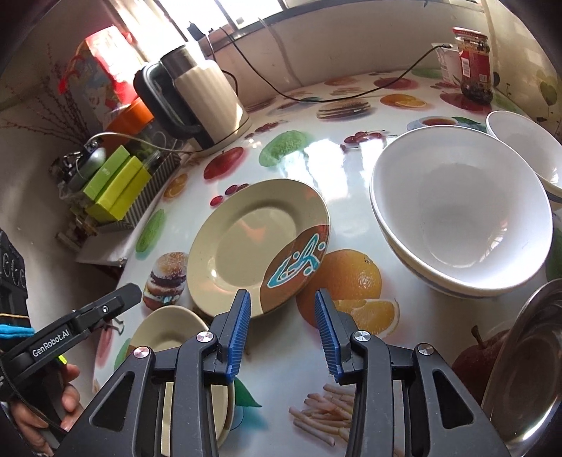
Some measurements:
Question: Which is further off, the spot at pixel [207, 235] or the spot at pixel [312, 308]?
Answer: the spot at pixel [207, 235]

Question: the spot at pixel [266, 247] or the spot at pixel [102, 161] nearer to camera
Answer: the spot at pixel [266, 247]

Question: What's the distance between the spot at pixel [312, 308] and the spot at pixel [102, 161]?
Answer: 58.1 cm

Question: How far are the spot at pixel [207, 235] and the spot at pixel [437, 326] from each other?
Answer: 22.6 cm

